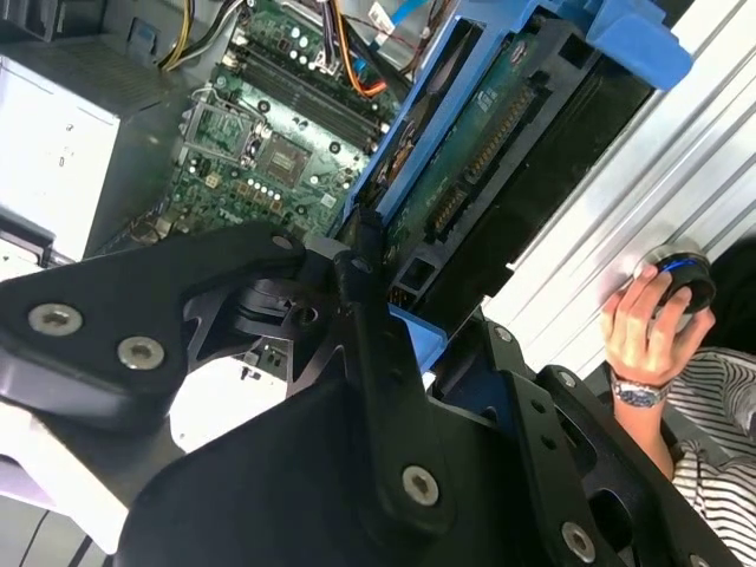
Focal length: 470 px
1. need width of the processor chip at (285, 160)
approx. 4.2 centimetres
